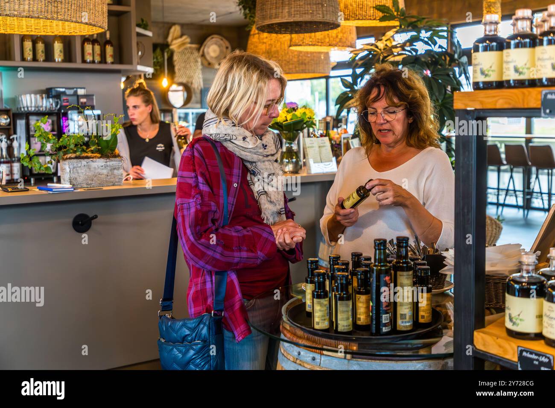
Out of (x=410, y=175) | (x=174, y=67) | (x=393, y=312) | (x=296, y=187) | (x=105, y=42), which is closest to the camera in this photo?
(x=393, y=312)

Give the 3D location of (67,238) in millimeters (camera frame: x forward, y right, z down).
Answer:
(2895, -1051, 172)

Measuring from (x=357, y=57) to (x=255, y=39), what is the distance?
83cm

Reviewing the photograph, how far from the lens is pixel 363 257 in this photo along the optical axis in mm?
1628

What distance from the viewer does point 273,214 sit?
2102 millimetres

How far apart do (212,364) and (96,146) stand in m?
1.60

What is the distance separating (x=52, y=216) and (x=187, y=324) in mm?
1305

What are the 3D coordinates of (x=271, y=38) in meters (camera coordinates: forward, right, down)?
(4.50, -0.04, -1.29)

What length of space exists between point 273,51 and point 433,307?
3196 millimetres

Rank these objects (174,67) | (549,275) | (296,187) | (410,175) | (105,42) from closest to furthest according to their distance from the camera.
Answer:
(549,275)
(410,175)
(296,187)
(105,42)
(174,67)

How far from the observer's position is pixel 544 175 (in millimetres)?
9414

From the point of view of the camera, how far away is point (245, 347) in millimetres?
1938

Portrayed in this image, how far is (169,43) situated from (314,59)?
874cm

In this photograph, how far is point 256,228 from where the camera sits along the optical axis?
1913 millimetres

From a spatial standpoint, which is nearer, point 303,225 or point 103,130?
point 103,130

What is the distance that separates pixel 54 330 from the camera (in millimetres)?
2887

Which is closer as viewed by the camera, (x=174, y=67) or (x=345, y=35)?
(x=345, y=35)

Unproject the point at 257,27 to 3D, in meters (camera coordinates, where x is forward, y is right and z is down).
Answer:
(3.38, -0.12, -1.03)

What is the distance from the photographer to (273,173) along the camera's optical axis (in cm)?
211

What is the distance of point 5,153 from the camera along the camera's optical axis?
3.91m

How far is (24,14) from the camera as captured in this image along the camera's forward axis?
2.26 metres

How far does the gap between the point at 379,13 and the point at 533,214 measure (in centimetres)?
646
